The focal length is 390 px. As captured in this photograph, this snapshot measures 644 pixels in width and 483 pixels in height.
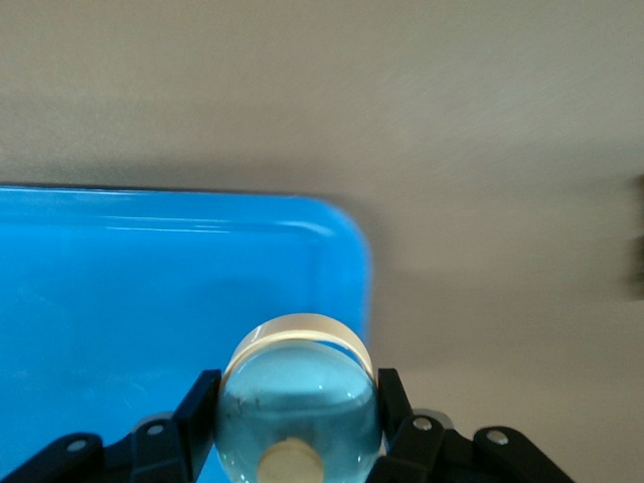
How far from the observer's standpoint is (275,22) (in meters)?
0.199

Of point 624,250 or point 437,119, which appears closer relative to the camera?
point 437,119

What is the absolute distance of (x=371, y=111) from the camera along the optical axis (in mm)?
210

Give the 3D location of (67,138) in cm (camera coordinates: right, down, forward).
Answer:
(-14.0, -5.7, 21.0)

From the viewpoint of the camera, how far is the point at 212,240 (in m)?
0.223

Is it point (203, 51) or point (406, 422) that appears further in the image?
point (203, 51)

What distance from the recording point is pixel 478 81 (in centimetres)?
20.8

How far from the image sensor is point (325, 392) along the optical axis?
0.400 feet

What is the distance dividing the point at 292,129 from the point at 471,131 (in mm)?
99

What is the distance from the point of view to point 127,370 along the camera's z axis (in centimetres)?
24.1

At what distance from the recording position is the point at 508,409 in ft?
0.842

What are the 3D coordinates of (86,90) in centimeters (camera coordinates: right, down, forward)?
(-12.6, -8.1, 20.5)

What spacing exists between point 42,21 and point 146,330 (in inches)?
6.84

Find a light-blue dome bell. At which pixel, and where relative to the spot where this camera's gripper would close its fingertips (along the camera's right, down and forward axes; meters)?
[299,397], offset (0.003, -0.011, -0.043)

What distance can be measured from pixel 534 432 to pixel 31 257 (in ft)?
1.104

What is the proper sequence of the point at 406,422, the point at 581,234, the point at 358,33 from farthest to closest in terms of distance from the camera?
1. the point at 581,234
2. the point at 358,33
3. the point at 406,422

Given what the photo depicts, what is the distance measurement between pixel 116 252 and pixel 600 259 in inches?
11.30

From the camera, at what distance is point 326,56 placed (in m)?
0.203
